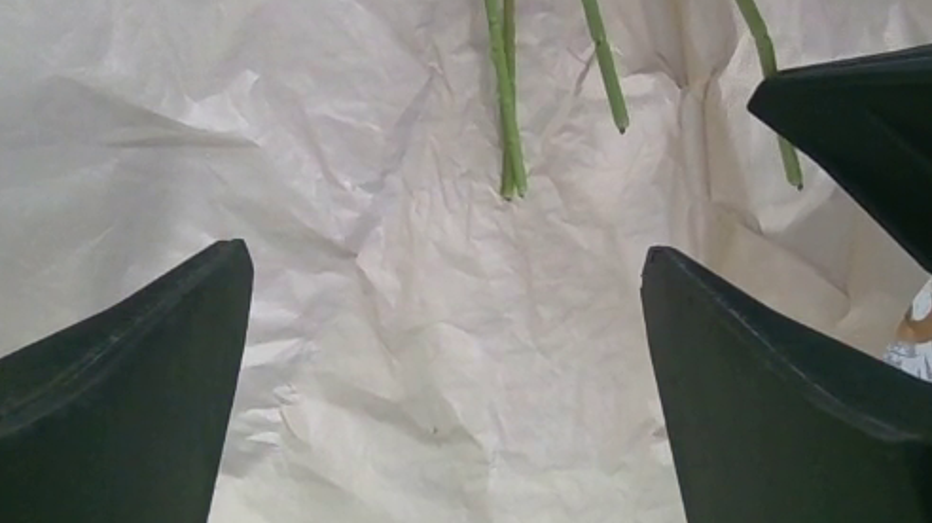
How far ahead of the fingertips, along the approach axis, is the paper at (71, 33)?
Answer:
Looks like 10.8 cm.
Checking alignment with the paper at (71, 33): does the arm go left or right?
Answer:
Left.
